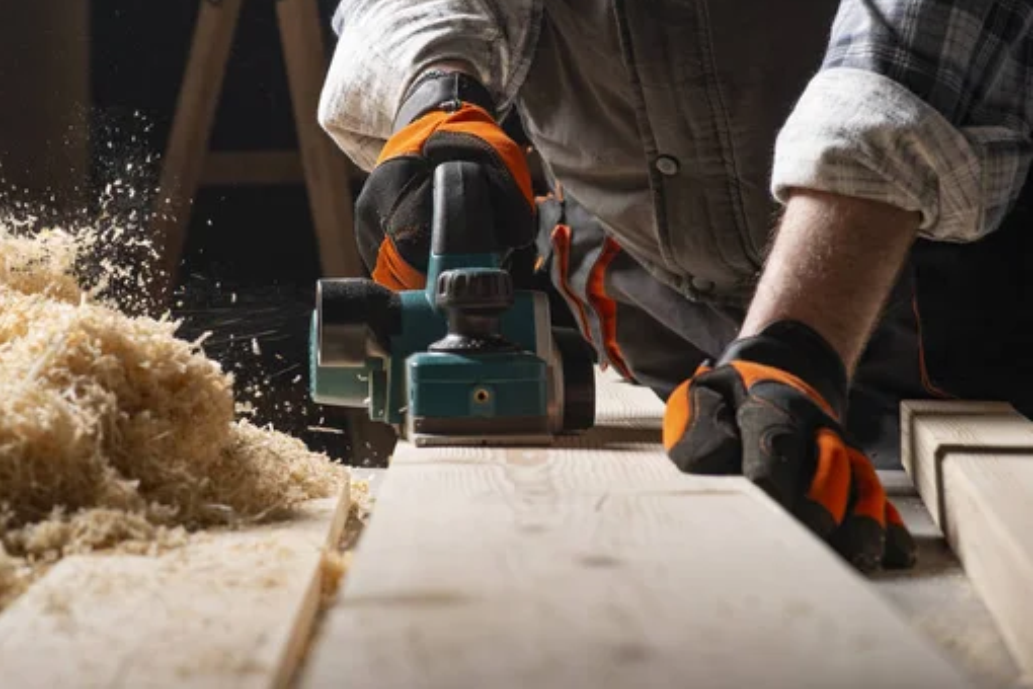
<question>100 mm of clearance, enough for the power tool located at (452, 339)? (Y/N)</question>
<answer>N</answer>
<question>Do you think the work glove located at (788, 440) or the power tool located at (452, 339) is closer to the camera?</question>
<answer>It looks like the work glove is nearer.</answer>
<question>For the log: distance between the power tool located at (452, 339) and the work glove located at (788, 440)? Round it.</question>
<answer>Best guess: 29 cm.</answer>
